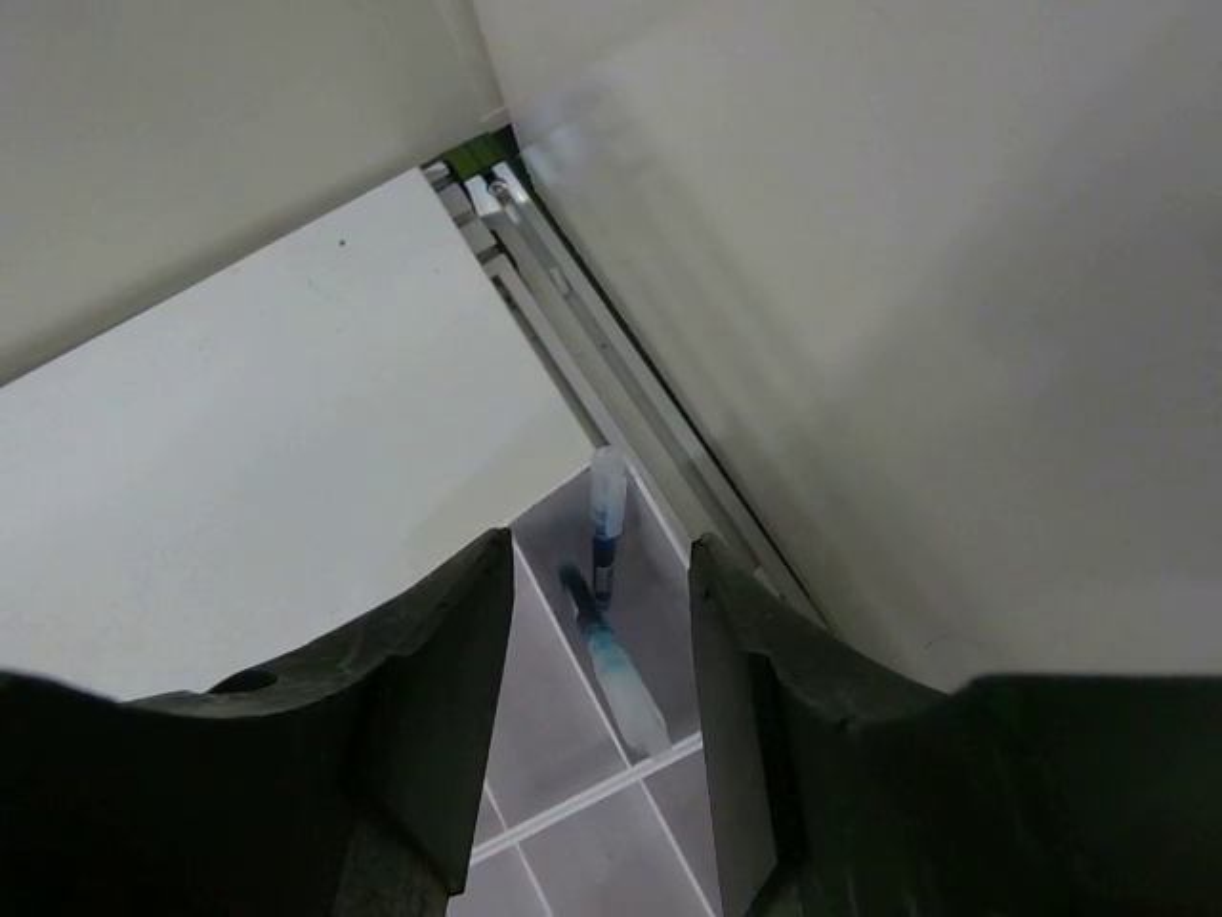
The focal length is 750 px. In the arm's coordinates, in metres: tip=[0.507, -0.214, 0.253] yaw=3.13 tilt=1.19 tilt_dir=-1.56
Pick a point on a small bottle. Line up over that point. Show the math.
Small bottle: pixel (608, 469)
Spot straight below the gripper: (642, 639)
Offset right in the image ≈ -0.006 m
Offset up in the image ≈ 0.045 m
Image right, in the arm's axes = (cos(yaw), sin(yaw)) = (cos(3.13), sin(3.13)) = (-1.000, 0.012)
Image up, in the arm's axes = (-sin(yaw), cos(yaw)) = (-0.012, -1.000)
Move = offset right × image right + offset up × image up = -0.006 × (-1.000, 0.012) + 0.045 × (-0.012, -1.000) = (0.005, -0.045) m
New position = tip + move = (0.507, -0.214) + (0.005, -0.045) = (0.512, -0.259) m
Length of the move = √(0.005² + (-0.045)²) = 0.045 m
Lined up to begin with (within 0.02 m)? 0.045 ≥ 0.02, so no
